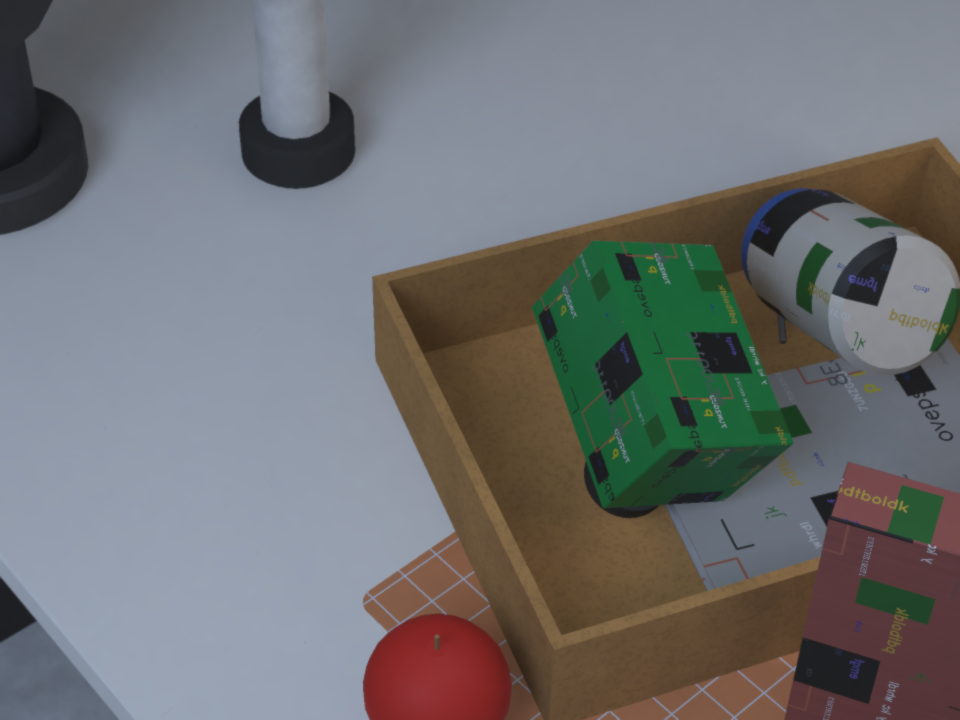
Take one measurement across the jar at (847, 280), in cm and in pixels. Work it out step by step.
Physical span ≈ 8.4 cm
Opposite edges: (813, 338), (885, 218)
Apparent span = sqrt((885 - 813)^2 + (338 - 218)^2) = 140 px
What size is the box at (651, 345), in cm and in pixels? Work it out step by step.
Physical span ≈ 16.1 cm
Opposite edges: (615, 241), (707, 501)
Apparent span = sqrt((707 - 615)^2 + (501 - 241)^2) = 276 px
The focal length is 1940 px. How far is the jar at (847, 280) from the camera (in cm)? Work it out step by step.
Depth = focal length * physical span / apparent span = 1940 * 8.4 / 140 = 116.4 cm
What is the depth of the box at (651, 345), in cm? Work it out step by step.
Depth = focal length * physical span / apparent span = 1940 * 16.1 / 276 = 113.2 cm
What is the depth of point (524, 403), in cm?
123.2
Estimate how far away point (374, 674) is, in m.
1.021
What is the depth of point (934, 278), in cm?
114.9
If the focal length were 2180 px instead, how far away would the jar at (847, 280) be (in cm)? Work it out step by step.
Depth = focal length * physical span / apparent span = 2180 * 8.4 / 140 = 130.8 cm
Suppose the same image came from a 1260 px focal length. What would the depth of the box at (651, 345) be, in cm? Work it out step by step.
Depth = focal length * physical span / apparent span = 1260 * 16.1 / 276 = 73.5 cm
